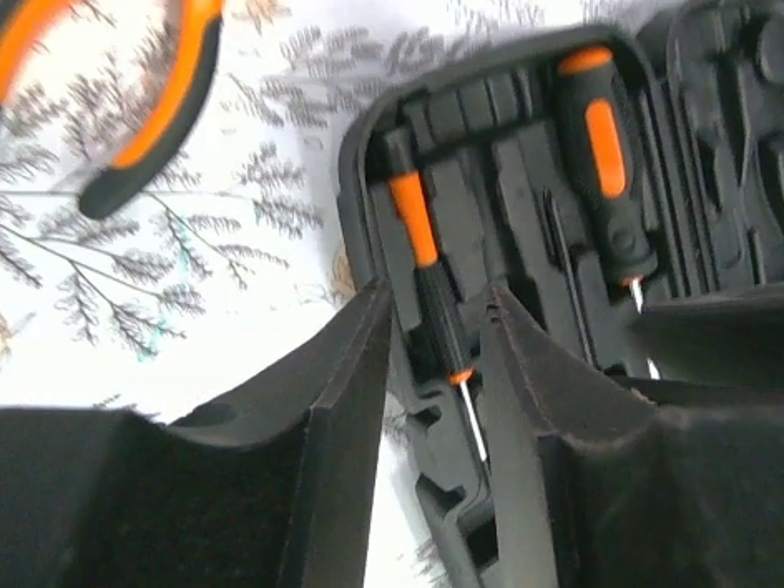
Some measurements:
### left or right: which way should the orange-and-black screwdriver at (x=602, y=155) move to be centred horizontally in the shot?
left

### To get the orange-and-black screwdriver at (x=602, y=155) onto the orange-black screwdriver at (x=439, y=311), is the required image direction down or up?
down

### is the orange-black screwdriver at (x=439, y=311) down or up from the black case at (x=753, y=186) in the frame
down

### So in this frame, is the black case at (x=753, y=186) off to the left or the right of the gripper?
right

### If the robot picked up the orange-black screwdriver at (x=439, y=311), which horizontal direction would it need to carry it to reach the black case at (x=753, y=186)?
right

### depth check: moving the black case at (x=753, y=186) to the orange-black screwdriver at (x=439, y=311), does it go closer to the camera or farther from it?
closer

